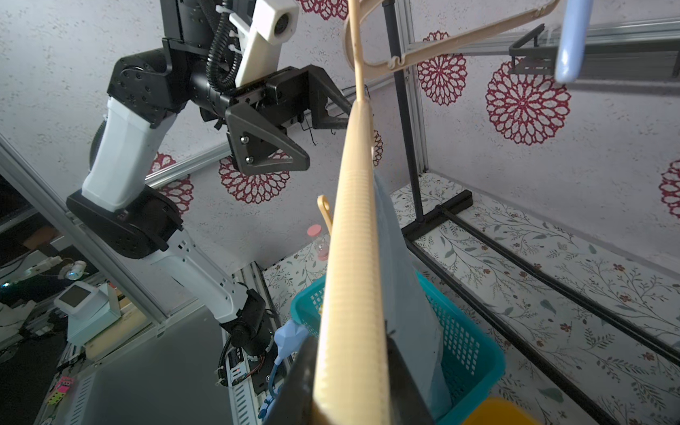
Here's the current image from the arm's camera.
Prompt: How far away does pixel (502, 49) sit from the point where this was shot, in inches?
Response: Pixel (502, 49) appears at a camera distance of 24.2 inches.

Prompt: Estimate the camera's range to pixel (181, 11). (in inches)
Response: Looking through the camera, pixel (181, 11) is about 10.0 inches away.

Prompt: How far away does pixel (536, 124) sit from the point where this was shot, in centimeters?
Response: Along the camera's viewing axis, pixel (536, 124) is 64.8 centimeters out.

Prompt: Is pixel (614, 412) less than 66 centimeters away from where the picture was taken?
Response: Yes.

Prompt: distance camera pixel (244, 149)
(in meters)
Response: The z-distance from the camera to pixel (244, 149) is 0.249 meters.

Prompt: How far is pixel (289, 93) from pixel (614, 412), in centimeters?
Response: The distance from pixel (289, 93) to pixel (614, 412) is 62.2 centimeters.

